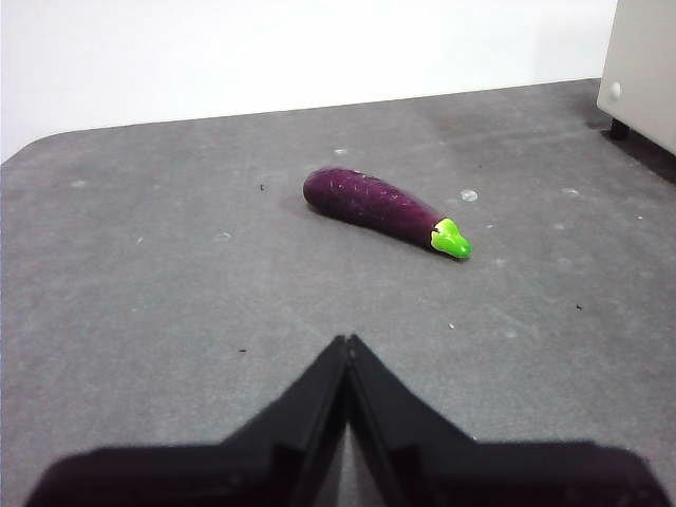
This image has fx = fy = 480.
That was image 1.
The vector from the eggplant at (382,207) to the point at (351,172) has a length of 2.1 inches.
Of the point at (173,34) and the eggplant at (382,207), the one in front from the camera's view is the eggplant at (382,207).
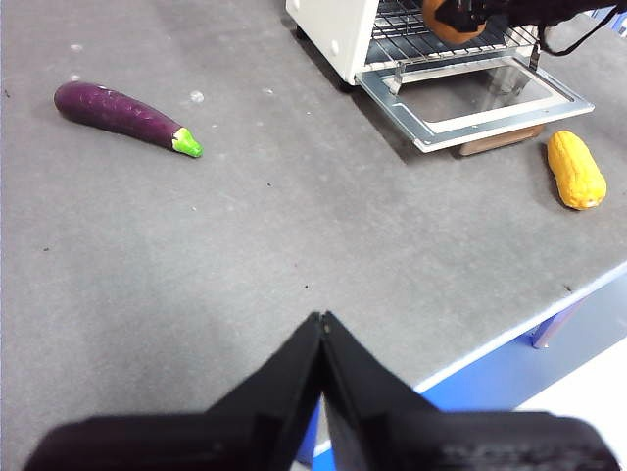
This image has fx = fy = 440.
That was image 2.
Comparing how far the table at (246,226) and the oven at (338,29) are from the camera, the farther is the oven.
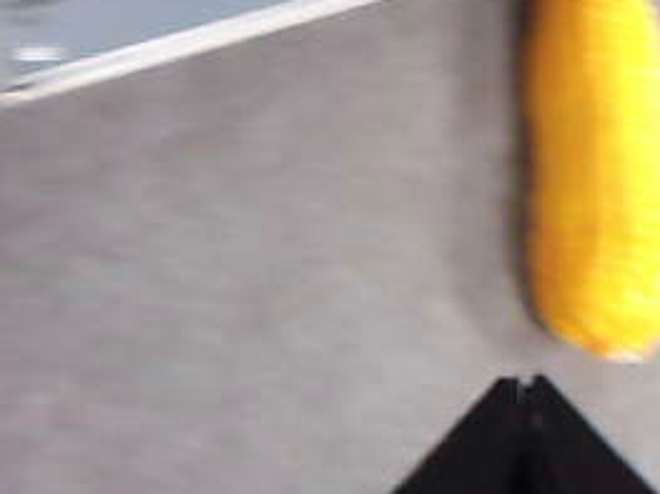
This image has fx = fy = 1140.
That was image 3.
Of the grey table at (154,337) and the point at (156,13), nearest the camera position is the point at (156,13).
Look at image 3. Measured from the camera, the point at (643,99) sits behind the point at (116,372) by 3.5 inches.
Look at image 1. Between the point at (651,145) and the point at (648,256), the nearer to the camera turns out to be the point at (648,256).
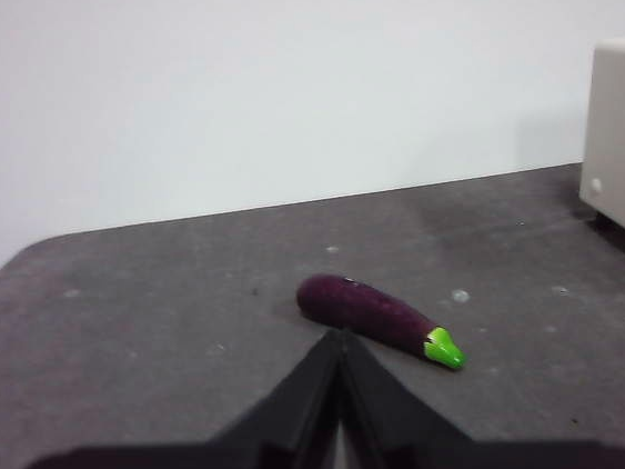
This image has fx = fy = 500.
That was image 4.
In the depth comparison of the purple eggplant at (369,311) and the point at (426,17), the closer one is the purple eggplant at (369,311).
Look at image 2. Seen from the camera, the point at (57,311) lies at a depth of 14.3 inches.
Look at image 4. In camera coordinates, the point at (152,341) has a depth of 18.6 inches.
